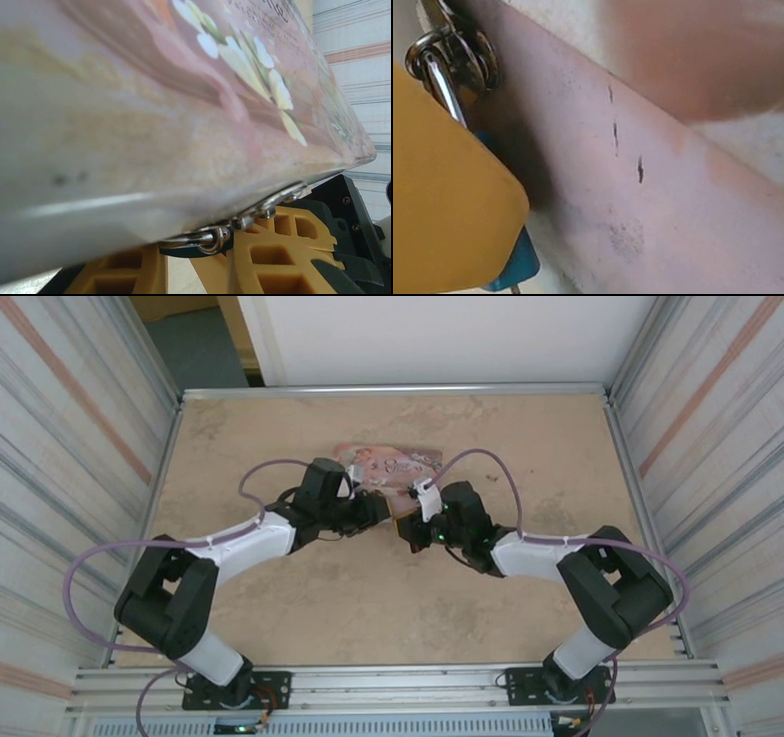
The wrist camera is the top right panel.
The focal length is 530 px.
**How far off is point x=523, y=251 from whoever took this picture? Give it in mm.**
About 87 mm.

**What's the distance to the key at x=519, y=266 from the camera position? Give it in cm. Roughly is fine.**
It's about 9 cm away.

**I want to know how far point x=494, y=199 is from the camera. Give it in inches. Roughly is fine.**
Roughly 3 in.

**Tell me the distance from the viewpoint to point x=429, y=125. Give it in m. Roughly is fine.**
About 0.06 m from the camera.

